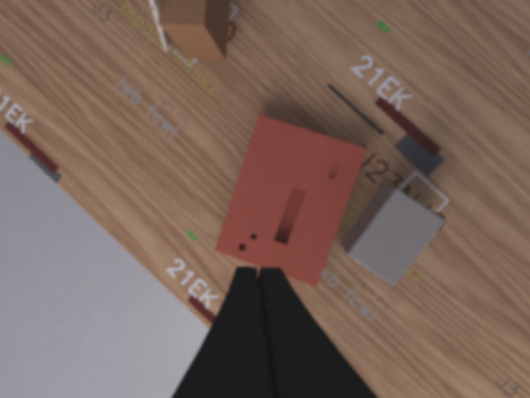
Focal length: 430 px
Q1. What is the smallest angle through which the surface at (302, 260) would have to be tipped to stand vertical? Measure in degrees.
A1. 90°.

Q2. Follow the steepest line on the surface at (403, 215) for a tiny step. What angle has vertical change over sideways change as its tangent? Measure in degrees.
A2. 0°.

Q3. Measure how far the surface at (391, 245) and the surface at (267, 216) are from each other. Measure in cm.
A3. 11.4 centimeters.

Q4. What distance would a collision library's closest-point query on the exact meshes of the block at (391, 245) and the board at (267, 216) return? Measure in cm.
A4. 0.9 centimeters.

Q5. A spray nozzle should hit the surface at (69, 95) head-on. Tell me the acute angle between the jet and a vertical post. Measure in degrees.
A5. 0°.

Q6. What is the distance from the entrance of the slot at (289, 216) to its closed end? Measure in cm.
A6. 1.1 centimeters.

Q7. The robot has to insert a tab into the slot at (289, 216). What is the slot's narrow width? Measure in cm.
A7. 1.3 centimeters.

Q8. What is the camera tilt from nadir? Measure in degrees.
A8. 6°.

